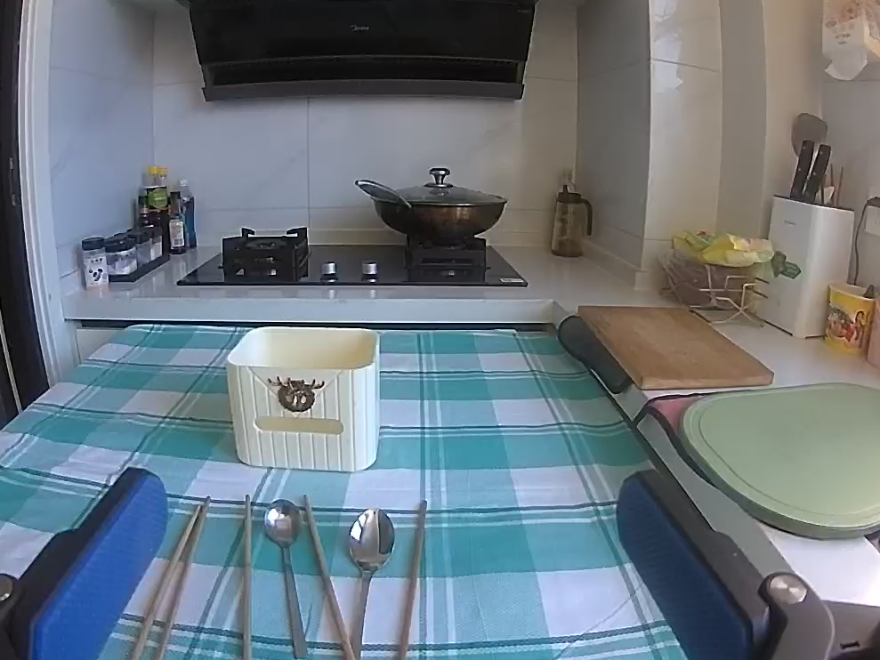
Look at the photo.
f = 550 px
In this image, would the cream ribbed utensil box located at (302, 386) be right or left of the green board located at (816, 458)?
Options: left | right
left
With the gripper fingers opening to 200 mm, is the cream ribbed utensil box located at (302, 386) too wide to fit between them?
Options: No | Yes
No
